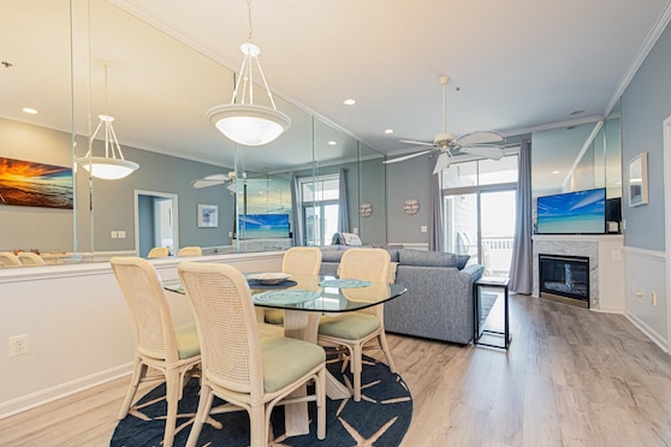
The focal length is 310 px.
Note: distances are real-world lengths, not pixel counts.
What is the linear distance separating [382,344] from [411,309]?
891mm

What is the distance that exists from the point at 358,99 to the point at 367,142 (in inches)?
81.7

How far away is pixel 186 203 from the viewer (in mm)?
3063

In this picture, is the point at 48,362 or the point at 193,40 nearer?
the point at 48,362

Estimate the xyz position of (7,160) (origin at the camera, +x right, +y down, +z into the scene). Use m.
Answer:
(-2.09, -0.40, 2.06)

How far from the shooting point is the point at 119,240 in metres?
2.52

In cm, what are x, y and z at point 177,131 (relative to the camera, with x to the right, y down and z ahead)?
(-156, -90, 315)

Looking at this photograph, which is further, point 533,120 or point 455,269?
point 533,120

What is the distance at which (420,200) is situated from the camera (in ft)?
21.1

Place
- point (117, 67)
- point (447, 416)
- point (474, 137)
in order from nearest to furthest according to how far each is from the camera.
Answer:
point (447, 416) < point (117, 67) < point (474, 137)

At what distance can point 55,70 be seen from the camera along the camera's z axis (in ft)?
7.51

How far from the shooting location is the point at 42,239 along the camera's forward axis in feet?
6.97

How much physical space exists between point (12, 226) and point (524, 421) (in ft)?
11.0

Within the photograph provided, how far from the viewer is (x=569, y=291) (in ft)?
14.6

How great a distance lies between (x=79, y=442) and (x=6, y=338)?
834mm

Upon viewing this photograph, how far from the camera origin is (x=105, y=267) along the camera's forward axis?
231 centimetres

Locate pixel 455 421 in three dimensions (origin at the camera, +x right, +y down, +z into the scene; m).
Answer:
(0.68, 1.12, 1.68)

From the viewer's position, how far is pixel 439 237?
19.9 ft

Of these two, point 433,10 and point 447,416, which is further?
point 433,10

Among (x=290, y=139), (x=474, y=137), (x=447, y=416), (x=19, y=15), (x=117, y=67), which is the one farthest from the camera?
(x=290, y=139)

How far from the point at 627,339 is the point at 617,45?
9.31 feet

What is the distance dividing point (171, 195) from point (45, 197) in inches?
35.1

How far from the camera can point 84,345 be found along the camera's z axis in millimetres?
2177
